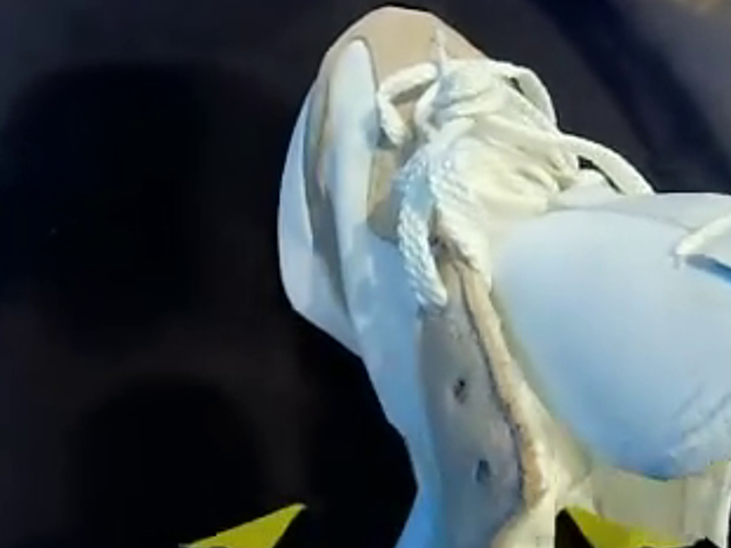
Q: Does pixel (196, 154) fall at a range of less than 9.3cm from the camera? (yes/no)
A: No
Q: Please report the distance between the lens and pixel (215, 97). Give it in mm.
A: 212mm
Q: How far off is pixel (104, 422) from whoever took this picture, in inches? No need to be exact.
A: 6in
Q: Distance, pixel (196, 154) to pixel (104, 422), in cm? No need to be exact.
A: 11cm
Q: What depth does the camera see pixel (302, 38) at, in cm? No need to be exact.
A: 24cm
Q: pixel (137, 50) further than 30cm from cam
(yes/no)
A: No
